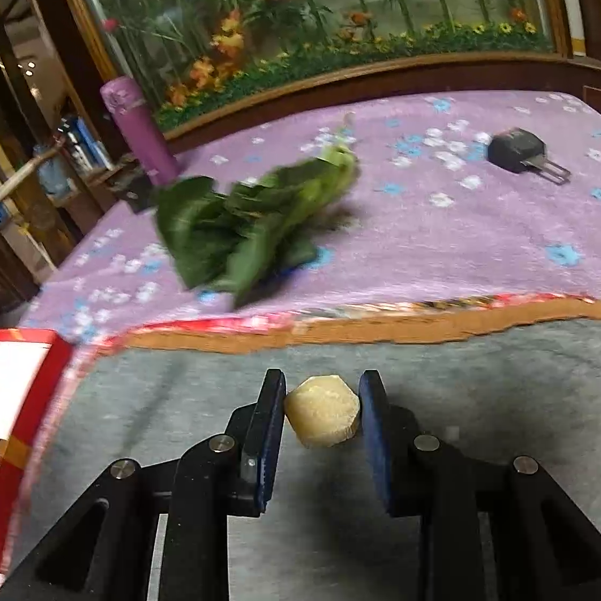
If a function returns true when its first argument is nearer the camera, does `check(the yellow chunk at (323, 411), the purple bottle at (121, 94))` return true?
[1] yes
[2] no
[1] yes
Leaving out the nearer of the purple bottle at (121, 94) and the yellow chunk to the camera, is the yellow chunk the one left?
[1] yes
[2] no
[2] no
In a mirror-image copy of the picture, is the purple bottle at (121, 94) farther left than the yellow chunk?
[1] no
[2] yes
[1] no
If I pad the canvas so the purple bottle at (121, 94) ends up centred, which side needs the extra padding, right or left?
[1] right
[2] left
[2] left
